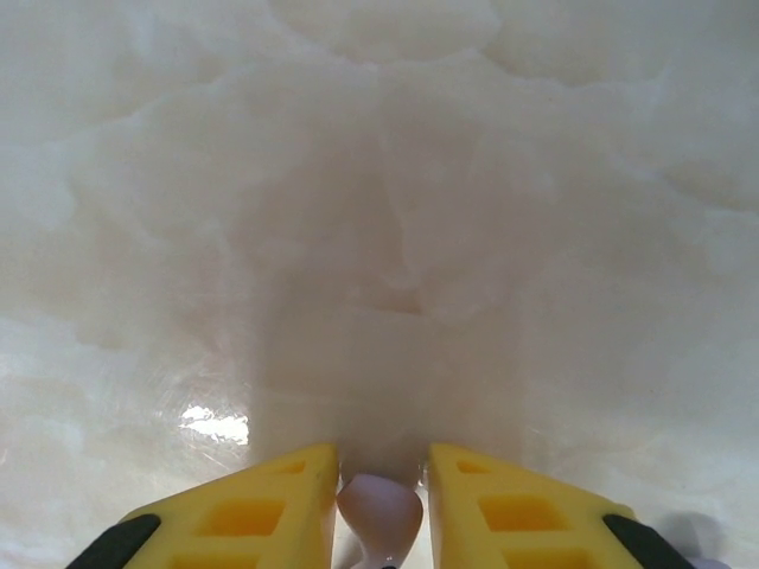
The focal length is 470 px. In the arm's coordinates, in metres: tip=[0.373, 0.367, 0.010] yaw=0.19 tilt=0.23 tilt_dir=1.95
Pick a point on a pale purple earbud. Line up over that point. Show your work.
Pale purple earbud: pixel (380, 513)
Where the gripper would land: (382, 465)
Offset right in the image ≈ -0.001 m
Offset up in the image ≈ -0.003 m
Image right, in the arm's axes = (cos(yaw), sin(yaw)) = (cos(0.19), sin(0.19)) = (0.982, 0.189)
Image up, in the arm's axes = (-sin(yaw), cos(yaw)) = (-0.189, 0.982)
Move = offset right × image right + offset up × image up = -0.001 × (0.982, 0.189) + (-0.003) × (-0.189, 0.982) = (0.000, -0.003) m
Target = tip + move = (0.373, 0.367) + (0.000, -0.003) = (0.373, 0.364) m
Length of the move = √(0.000² + (-0.003)²) = 0.003 m
Lined up already (within 0.02 m)? 0.003 < 0.02, so yes
